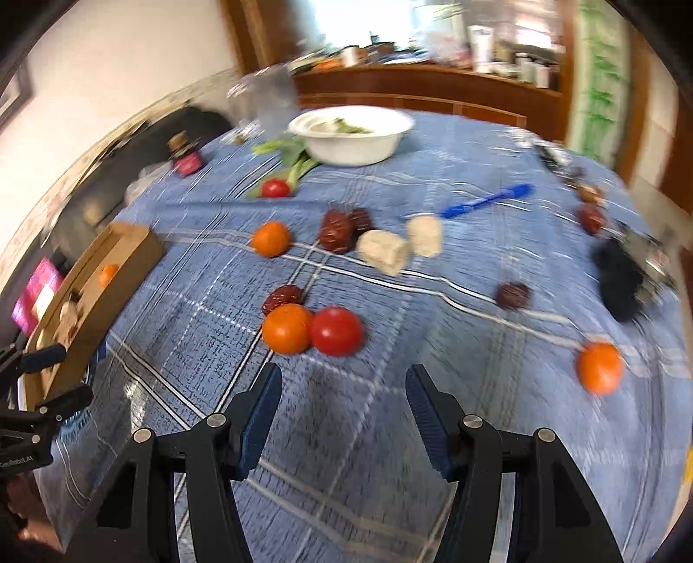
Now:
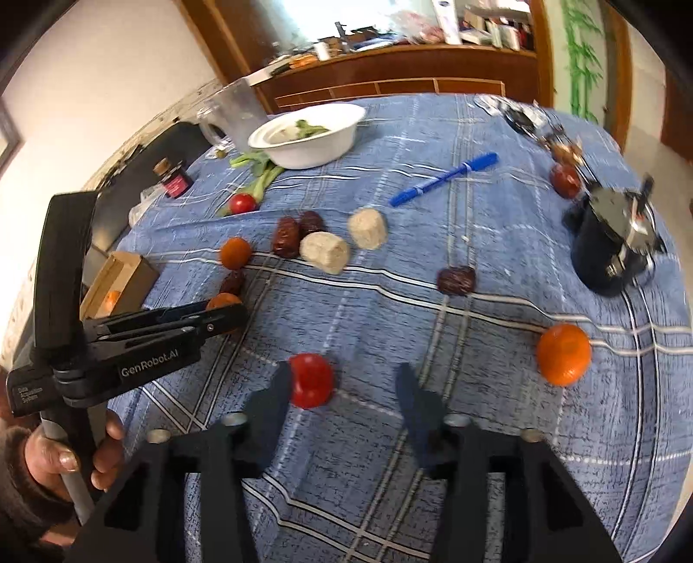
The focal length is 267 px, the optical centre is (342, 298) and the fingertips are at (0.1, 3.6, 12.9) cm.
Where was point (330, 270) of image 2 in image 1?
[390, 270]
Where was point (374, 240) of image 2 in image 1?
[431, 247]
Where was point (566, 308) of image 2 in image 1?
[598, 330]
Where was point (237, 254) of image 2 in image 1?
[274, 241]
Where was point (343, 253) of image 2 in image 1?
[403, 256]
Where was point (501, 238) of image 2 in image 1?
[542, 262]
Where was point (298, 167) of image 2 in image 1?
[337, 163]
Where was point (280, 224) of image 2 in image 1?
[328, 216]
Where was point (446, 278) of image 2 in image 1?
[506, 292]
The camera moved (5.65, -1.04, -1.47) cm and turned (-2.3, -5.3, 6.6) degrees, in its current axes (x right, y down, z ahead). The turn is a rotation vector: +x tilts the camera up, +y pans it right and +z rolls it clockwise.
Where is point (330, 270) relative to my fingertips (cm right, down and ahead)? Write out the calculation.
Match in image 1: (390, 270)
Lens distortion: small
With the camera's turn undone = (390, 270) rotated by (2.3, 5.3, -6.6) degrees = (412, 251)
Disparity in x = 412 - 330 = 82 px
Pixels from centre = 412 - 342 = 70 px
Depth = (focal length · move right - pixels from centre · move ahead) / disparity = (267 · 5.65 - 70 · (-1.47)) / 82 = (1508.55 - (-102.9)) / 82 = 1611.45 / 82 = 19.7 cm
Right of the camera = (x - centre x) · depth / focal length = (330 - 342) · 19.7 / 267 = -0.9 cm
Down from the camera = (y - centre y) · depth / focal length = (270 - 298) · 19.7 / 267 = -2.1 cm
Offset = (right, down, depth) - fingertips = (-0.9, -2.1, 19.7) - (0.1, 3.6, 12.9) = (-1.0, -5.7, 6.8) cm
If I closed now, would that point be between the fingertips? no
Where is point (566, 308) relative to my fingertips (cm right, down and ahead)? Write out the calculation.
Match in image 1: (598, 330)
Lens distortion: too large to triangulate
Depth by eye ≈ 12.5 cm
Right of the camera ≈ 14.3 cm
Down from the camera ≈ 0.6 cm
Offset = (right, down, depth) - fingertips = (14.3, 0.6, 12.5) - (0.1, 3.6, 12.9) = (14.2, -3.0, -0.4) cm
If I closed now, would that point be between the fingertips? no
